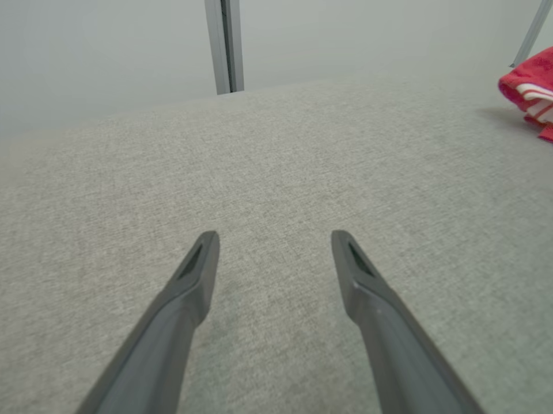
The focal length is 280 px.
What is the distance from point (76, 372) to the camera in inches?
3.91

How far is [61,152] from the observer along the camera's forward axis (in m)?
0.21

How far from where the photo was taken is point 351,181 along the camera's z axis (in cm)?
17.4

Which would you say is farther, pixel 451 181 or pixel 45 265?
pixel 451 181

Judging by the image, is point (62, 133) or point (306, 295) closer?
point (306, 295)

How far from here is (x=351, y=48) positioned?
634 mm

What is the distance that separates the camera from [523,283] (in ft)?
0.42

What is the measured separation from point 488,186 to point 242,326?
17.6 centimetres

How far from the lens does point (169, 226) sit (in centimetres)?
14.8

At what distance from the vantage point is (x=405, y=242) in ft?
0.46

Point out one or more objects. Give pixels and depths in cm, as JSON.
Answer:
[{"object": "grey upholstered cushion", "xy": [86, 200], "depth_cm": 16.4}]

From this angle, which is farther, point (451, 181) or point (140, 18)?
point (140, 18)

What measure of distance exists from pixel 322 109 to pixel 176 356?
0.767ft

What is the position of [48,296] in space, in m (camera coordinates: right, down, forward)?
(-0.097, 0.038, 0.120)

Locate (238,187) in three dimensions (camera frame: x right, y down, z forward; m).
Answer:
(-0.023, -0.011, 0.170)

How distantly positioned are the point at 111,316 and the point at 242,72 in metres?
0.57

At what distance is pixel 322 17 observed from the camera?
0.57 metres

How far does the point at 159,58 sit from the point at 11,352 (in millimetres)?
505
